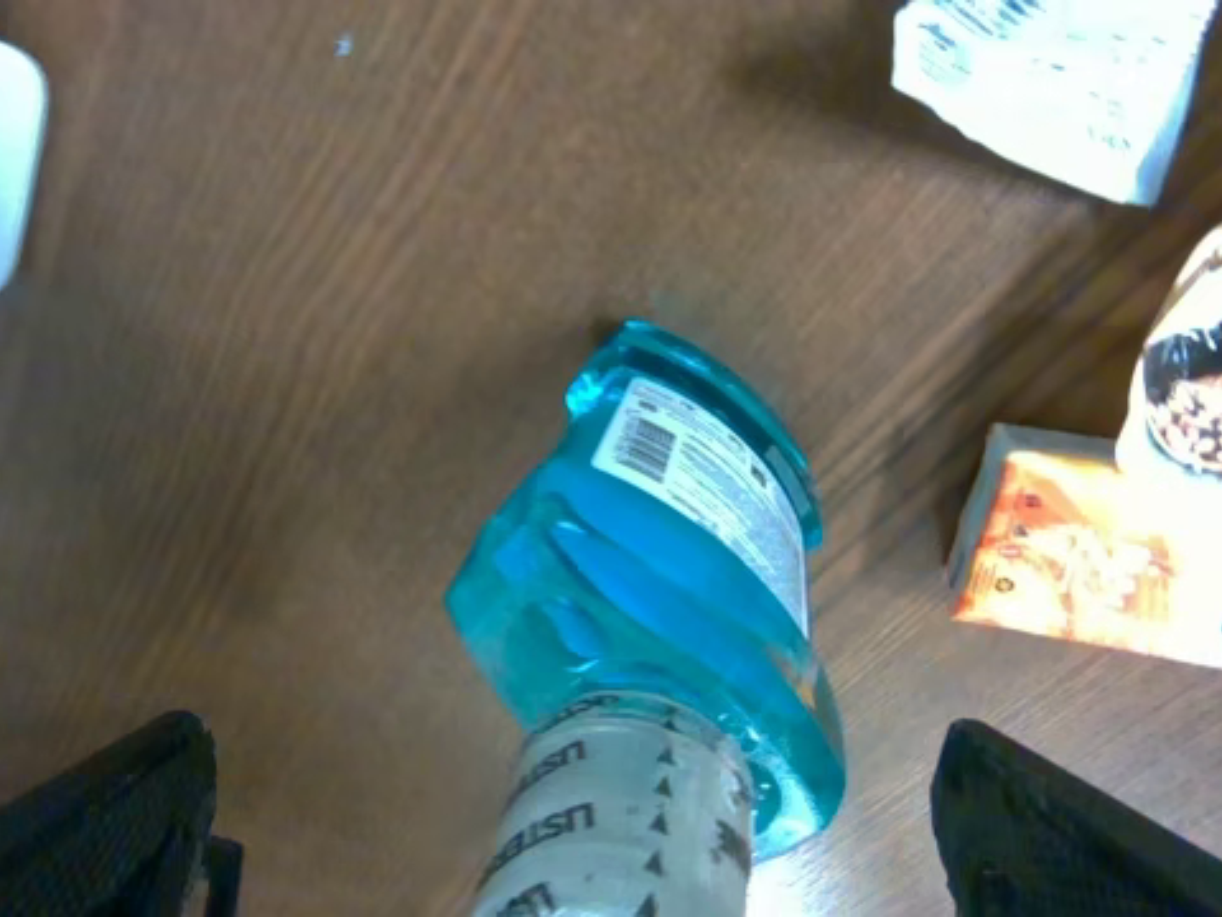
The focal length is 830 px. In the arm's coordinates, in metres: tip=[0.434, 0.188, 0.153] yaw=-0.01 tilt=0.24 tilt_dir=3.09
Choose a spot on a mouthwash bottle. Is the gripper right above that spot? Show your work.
Mouthwash bottle: pixel (625, 594)
Where the gripper would land: (608, 644)
Error right in the picture ≈ 0.000 m
Error up in the picture ≈ 0.001 m
Picture right, in the arm's axes = (cos(yaw), sin(yaw)) = (cos(-0.01), sin(-0.01)) = (1.000, -0.010)
Picture up, in the arm's axes = (-sin(yaw), cos(yaw)) = (0.010, 1.000)
Move = error right * picture right + error up * picture up = 0.000 * (1.000, -0.010) + 0.001 * (0.010, 1.000) = (0.000, 0.001) m
New position = tip + move = (0.434, 0.188) + (0.000, 0.001) = (0.434, 0.189) m
Distance to move = sqrt(0.000^2 + 0.001^2) = 0.001 m
Lined up (within 0.02 m)? 0.001 < 0.02, so yes
